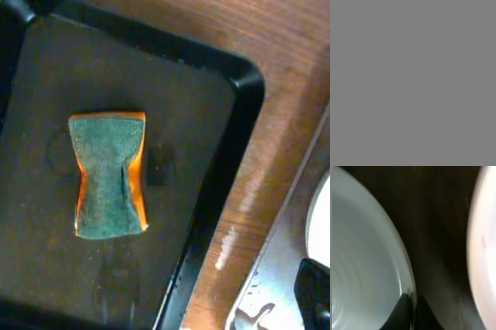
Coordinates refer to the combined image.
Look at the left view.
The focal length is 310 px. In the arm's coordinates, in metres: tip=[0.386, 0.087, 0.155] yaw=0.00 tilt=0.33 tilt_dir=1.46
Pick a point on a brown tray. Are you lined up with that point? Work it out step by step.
Brown tray: at (288, 254)
Where the gripper would land: (140, 189)
Offset right in the image ≈ 0.135 m
Offset up in the image ≈ -0.065 m
Image right, in the arm's axes = (cos(yaw), sin(yaw)) = (cos(0.00), sin(0.00)) = (1.000, 0.000)
Image up, in the arm's axes = (-sin(yaw), cos(yaw)) = (0.000, 1.000)
Move = offset right · image right + offset up · image up = 0.135 · (1.000, 0.000) + (-0.065) · (0.000, 1.000) = (0.135, -0.065) m
New position = tip + move = (0.386, 0.087) + (0.135, -0.065) = (0.521, 0.022) m
Length of the move = √(0.135² + (-0.065)²) = 0.150 m
Lined up (within 0.02 m)? 0.150 ≥ 0.02, so no
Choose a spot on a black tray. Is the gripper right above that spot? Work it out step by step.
Black tray: at (223, 161)
Where the gripper would land: (140, 189)
Offset right in the image ≈ 0.069 m
Offset up in the image ≈ 0.020 m
Image right, in the arm's axes = (cos(yaw), sin(yaw)) = (cos(0.00), sin(0.00)) = (1.000, 0.000)
Image up, in the arm's axes = (-sin(yaw), cos(yaw)) = (0.000, 1.000)
Move = offset right · image right + offset up · image up = 0.069 · (1.000, 0.000) + 0.020 · (0.000, 1.000) = (0.069, 0.020) m
New position = tip + move = (0.386, 0.087) + (0.069, 0.020) = (0.455, 0.107) m
Length of the move = √(0.069² + 0.020²) = 0.072 m
Lined up (within 0.02 m)? 0.072 ≥ 0.02, so no
